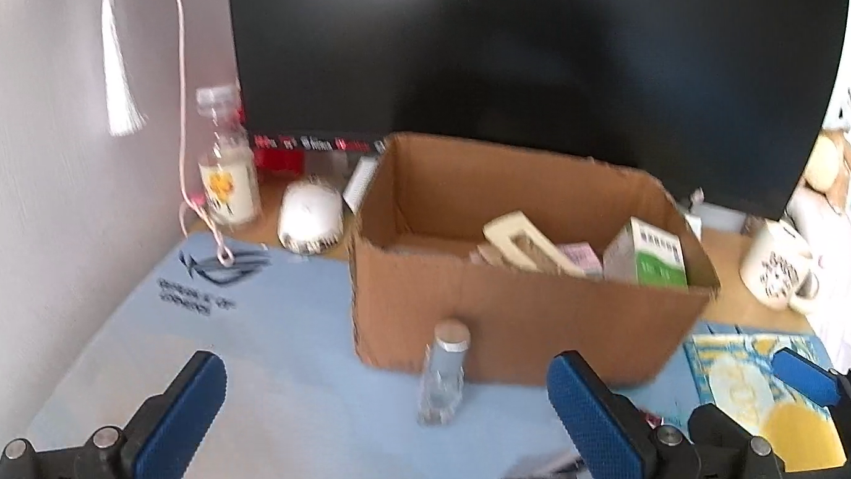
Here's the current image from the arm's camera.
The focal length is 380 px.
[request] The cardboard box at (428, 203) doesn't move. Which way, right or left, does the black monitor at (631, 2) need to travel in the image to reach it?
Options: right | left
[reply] left
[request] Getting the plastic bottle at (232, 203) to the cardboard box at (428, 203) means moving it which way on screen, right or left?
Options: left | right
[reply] right
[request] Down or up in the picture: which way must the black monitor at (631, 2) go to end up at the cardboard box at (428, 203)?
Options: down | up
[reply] down
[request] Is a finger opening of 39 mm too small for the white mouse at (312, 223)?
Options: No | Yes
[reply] Yes
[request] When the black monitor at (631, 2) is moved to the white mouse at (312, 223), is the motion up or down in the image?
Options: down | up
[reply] down
